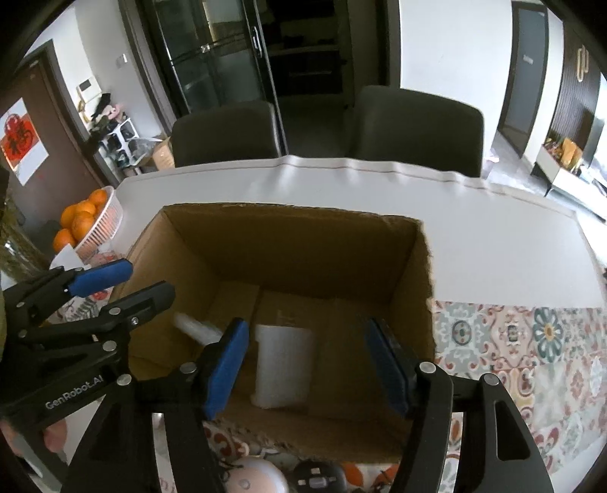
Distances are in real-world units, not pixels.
(1) Next, the distance between point (245, 379) and point (222, 124). Roughly is fine. Write numbers in words.
Solution: Twenty-three inches.
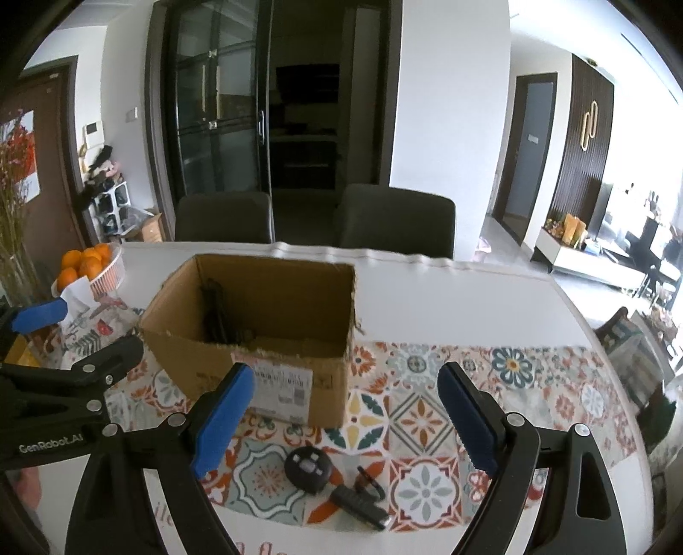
(2) Next, the distance between point (387, 91) and point (483, 387). Roughly is fine. Write numbers in words.
Solution: Fifty-two inches.
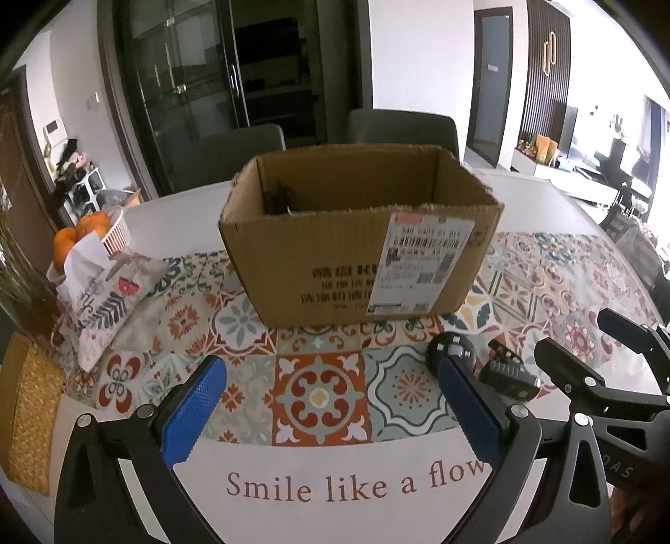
(3) Next, the distance between point (289, 267) and point (222, 80). Roughly is fine. Write numbers in words.
Solution: Sixty inches.
